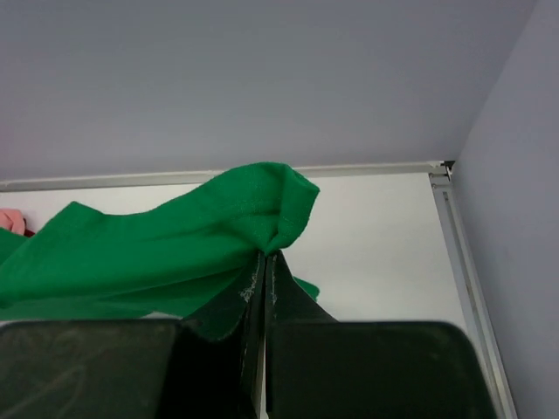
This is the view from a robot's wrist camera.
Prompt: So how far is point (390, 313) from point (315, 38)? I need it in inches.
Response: approx. 18.5 inches

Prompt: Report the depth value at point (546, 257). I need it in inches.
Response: approx. 18.5 inches

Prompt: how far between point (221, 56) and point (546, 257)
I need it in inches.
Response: approx. 22.2 inches

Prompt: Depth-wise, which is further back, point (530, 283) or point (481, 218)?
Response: point (481, 218)

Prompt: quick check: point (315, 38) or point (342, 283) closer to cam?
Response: point (315, 38)

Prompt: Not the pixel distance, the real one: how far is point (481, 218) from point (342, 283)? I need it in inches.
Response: approx. 11.5 inches

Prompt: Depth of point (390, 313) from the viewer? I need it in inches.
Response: approx. 23.7 inches

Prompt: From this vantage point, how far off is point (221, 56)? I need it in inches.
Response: approx. 21.9 inches

